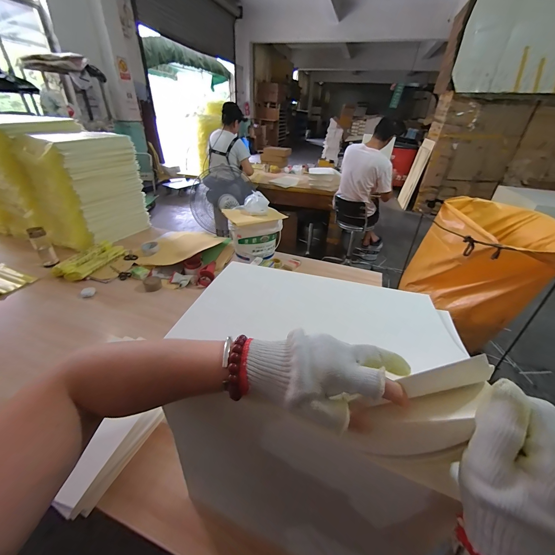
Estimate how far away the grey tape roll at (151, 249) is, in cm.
142.0
